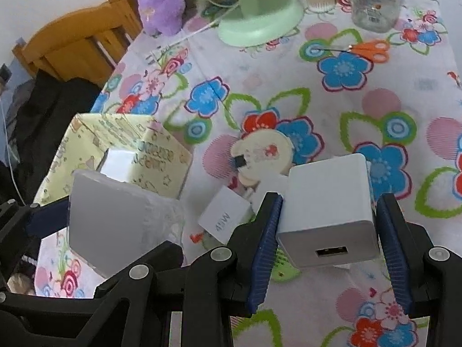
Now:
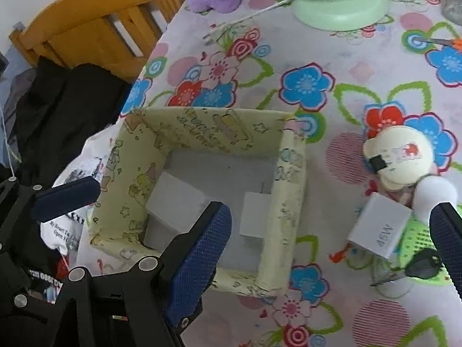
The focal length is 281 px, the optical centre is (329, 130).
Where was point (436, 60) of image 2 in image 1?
[327, 66]
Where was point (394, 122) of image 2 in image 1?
[266, 126]
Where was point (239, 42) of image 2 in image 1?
[171, 61]
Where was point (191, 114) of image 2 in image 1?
[105, 118]
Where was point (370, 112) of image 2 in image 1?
[249, 117]
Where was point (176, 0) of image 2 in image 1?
[138, 25]
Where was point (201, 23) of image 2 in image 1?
[150, 45]
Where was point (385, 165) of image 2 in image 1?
[244, 163]
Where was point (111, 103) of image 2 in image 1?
hidden
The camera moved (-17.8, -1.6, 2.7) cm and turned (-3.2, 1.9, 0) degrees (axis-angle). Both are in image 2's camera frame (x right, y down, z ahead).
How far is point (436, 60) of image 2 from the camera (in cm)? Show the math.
In image 1: (327, 66)
Lens distortion: too large to triangulate
Depth by eye ~ 39.1 cm
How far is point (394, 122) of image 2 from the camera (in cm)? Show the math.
In image 1: (266, 126)
Lens distortion: small
Corrected for the turn = (266, 126) rotated by (3.2, -1.9, 0) degrees = (256, 110)
Parallax in x = 256 - 394 = -138 px
Pixels from centre = 256 - 329 = -73 px
Depth = (focal length * move right - pixels from centre * move ahead) / parallax = (281 * (-17.8) - (-73) * 2.7) / (-138) = (-5001.8 - (-197.1)) / (-138) = -4804.7 / (-138) = 34.8 cm
